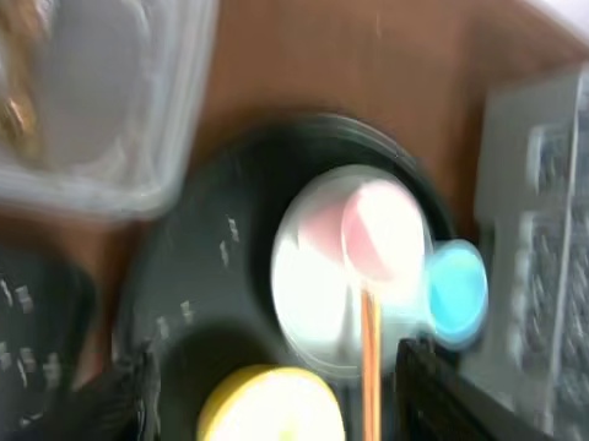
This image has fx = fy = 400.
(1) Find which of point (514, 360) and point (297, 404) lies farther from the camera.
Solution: Point (514, 360), by depth.
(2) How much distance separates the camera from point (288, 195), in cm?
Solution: Depth: 35.6 cm.
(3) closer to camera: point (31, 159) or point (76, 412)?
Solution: Point (76, 412) is closer to the camera.
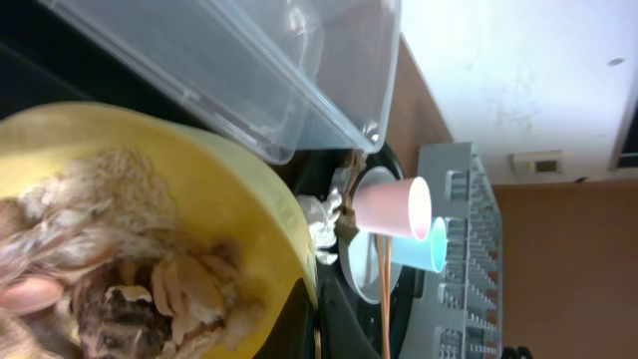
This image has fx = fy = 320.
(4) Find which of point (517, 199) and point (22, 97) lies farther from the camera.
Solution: Point (517, 199), by depth.
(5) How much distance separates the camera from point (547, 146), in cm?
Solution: Depth: 87.4 cm.
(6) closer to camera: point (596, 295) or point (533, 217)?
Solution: Point (596, 295) is closer to the camera.
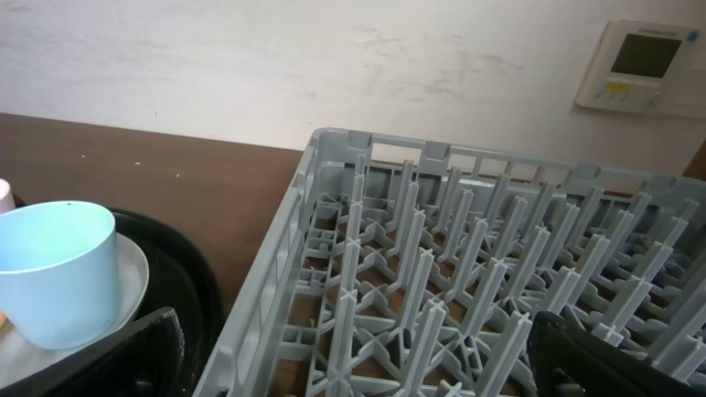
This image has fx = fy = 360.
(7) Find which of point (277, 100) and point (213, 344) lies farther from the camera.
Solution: Point (277, 100), by depth.
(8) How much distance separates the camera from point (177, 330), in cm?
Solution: Depth: 9.5 cm.
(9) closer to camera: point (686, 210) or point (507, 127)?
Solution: Point (686, 210) is closer to the camera.
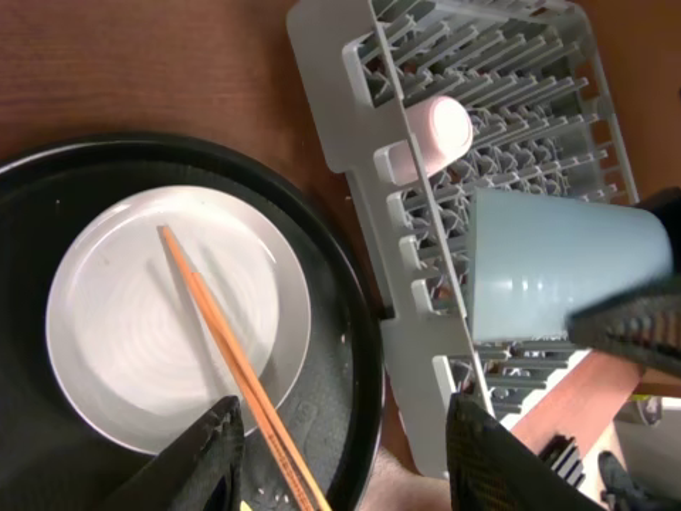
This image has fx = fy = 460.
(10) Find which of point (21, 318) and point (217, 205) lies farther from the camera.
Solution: Point (217, 205), by depth.
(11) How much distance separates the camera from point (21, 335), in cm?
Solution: Depth: 27.8 cm.
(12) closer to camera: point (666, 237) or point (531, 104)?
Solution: Point (666, 237) is closer to the camera.
